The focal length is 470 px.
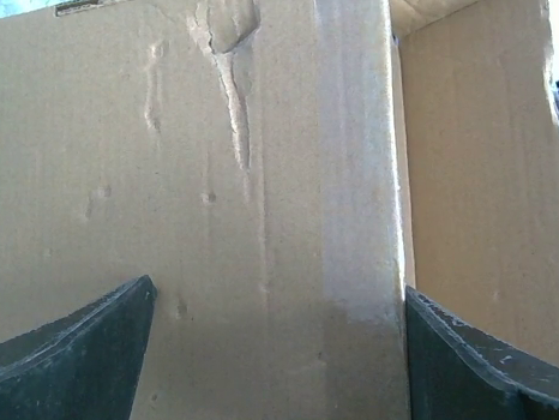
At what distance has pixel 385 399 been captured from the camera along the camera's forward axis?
0.123 metres

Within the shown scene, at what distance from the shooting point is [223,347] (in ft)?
0.462

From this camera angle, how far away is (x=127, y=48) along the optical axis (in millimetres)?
170

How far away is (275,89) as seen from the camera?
5.92 inches

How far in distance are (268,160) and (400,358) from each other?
0.070 metres

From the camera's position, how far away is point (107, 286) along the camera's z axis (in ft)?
0.514

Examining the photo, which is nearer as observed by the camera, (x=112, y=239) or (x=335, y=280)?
(x=335, y=280)

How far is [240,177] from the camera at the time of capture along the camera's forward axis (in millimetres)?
149

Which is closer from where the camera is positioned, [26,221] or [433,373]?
[433,373]

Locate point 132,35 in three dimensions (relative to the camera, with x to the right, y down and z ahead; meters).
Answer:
(-0.052, -0.062, 0.170)

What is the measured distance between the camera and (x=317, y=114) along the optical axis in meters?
0.145

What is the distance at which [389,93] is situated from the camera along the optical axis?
140 mm

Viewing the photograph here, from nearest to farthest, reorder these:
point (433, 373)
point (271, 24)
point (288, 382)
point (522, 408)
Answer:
point (522, 408) → point (433, 373) → point (288, 382) → point (271, 24)

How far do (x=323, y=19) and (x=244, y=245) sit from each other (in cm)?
7.4

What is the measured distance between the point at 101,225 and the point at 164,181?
27 millimetres

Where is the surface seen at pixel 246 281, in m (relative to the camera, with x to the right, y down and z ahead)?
(-0.010, 0.022, 0.143)

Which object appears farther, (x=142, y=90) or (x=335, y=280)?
(x=142, y=90)

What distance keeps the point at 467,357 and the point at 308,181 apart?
0.071 meters

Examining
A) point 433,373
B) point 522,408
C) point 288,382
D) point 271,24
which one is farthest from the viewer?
point 271,24

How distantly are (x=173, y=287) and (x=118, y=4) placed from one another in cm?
10.5

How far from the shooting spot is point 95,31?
175mm

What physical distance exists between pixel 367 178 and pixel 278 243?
0.032 metres

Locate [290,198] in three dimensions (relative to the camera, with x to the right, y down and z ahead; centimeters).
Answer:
(0.4, -0.3, 14.3)
